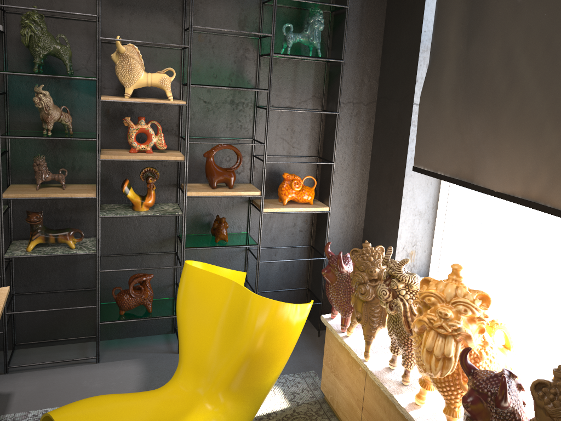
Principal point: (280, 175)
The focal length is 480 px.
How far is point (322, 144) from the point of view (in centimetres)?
351

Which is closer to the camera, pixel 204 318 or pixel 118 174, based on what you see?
pixel 204 318

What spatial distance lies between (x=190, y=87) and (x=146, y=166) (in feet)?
2.06

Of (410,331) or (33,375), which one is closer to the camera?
(410,331)

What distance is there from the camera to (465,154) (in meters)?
2.56

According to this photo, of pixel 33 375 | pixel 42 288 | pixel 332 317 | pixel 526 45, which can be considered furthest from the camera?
pixel 42 288

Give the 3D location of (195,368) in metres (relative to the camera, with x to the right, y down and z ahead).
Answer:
(-0.39, 0.87, 2.19)

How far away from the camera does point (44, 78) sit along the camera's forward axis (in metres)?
2.83

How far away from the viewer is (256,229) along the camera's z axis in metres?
3.46

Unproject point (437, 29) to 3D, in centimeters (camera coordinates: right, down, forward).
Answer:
(90, -83, 277)

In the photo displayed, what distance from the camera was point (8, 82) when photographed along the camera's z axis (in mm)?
2777

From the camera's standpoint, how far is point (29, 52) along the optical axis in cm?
278

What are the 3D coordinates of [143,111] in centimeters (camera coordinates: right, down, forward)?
(-86, -40, 305)

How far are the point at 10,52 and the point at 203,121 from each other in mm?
1168

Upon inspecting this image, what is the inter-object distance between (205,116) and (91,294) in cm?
138

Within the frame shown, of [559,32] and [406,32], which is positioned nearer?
[559,32]

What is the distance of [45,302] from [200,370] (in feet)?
4.77

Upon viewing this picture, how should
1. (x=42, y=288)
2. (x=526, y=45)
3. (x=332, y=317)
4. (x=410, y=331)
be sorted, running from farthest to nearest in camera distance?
(x=42, y=288) → (x=332, y=317) → (x=526, y=45) → (x=410, y=331)

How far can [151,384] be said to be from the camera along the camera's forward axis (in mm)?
2824

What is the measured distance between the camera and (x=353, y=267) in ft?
7.53

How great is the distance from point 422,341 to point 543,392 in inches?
19.4

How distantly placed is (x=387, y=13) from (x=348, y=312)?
1983mm

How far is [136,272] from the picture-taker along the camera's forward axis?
3.24 meters
